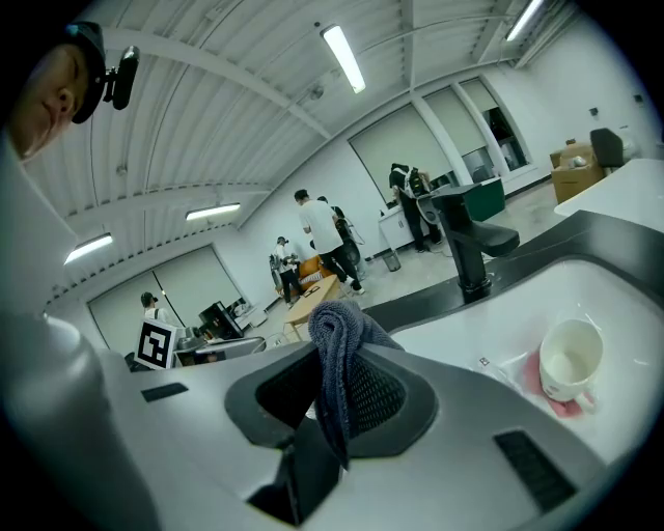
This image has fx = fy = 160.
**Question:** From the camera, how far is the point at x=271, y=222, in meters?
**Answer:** I'd say 3.974 m.

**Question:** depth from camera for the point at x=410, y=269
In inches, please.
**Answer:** The depth is 82.2 in.

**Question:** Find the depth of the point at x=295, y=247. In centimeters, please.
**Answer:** It's 400.5 cm away.

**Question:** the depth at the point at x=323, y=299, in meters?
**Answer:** The depth is 1.610 m.

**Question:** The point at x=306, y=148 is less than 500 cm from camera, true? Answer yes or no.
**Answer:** Yes.

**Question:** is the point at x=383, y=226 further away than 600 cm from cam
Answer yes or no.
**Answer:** No.

